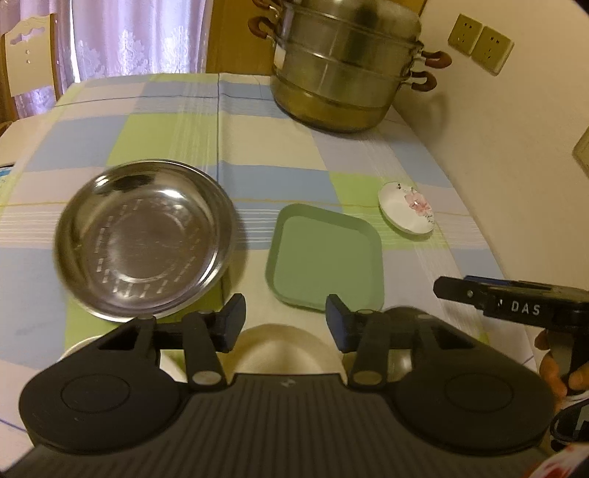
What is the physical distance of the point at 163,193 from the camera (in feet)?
1.044

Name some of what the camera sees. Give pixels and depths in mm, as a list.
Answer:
- checked tablecloth (166, 121): 430 mm
- white bowl (280, 349): 256 mm

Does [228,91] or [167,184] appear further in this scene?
[228,91]

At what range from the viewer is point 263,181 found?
388mm

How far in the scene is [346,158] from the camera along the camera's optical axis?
46.4cm

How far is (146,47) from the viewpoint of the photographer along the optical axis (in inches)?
43.00

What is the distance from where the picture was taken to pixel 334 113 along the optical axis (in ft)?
1.507

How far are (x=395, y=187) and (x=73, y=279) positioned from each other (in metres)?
0.463

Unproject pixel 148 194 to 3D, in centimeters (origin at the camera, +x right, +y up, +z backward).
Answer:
(-17.6, 4.9, -31.4)

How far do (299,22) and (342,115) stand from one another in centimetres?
18.9

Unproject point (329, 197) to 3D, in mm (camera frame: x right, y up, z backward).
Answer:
(62, 53, -398)

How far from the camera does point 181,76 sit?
54.5cm

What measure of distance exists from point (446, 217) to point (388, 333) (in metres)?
0.439

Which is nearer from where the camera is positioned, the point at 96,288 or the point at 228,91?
the point at 96,288

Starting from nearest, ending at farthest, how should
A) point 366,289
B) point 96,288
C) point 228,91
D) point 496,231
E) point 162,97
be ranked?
point 96,288
point 366,289
point 496,231
point 162,97
point 228,91

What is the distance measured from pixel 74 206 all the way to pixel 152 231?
109 millimetres

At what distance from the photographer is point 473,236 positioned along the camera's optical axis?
425 millimetres

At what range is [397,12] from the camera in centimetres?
31.6
